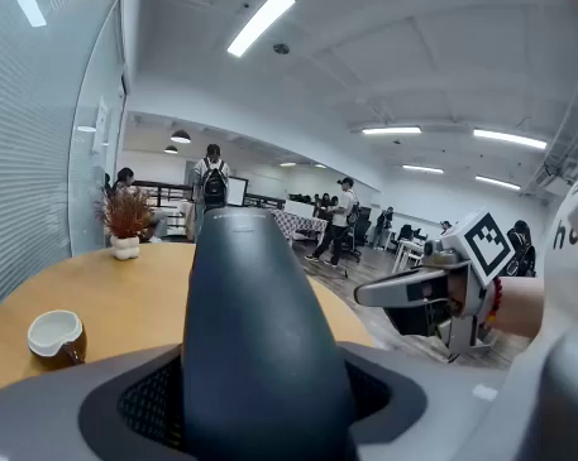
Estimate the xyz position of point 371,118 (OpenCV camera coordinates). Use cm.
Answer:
(194.6, -262.1, 410.8)

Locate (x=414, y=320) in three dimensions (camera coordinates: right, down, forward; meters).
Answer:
(0.159, 0.106, 0.205)

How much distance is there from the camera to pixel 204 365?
0.186ft

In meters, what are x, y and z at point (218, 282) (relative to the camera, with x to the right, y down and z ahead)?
(-0.033, 0.024, 0.084)

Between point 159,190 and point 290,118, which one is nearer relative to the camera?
point 159,190

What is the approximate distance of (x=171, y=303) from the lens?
15.42 inches

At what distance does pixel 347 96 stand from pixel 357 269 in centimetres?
347.2

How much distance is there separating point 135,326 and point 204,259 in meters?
0.369

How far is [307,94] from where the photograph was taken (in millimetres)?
3647

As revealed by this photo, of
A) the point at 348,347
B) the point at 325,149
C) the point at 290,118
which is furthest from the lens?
the point at 325,149

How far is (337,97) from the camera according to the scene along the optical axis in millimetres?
3628

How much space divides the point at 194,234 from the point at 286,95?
133.57 inches

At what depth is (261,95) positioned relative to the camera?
10.988 ft

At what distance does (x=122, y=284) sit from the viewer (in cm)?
39.6

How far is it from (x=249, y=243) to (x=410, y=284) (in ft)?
0.600

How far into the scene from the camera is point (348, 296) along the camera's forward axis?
2530mm

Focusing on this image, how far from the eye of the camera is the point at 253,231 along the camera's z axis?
111 mm

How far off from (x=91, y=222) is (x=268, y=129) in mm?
3451

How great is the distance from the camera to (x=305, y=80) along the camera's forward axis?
3185mm

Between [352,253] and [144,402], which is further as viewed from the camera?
[352,253]

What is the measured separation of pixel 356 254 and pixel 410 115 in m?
3.294

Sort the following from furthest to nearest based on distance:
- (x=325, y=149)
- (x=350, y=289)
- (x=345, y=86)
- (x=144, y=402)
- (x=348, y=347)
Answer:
1. (x=325, y=149)
2. (x=345, y=86)
3. (x=350, y=289)
4. (x=348, y=347)
5. (x=144, y=402)

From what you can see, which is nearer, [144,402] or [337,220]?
[144,402]
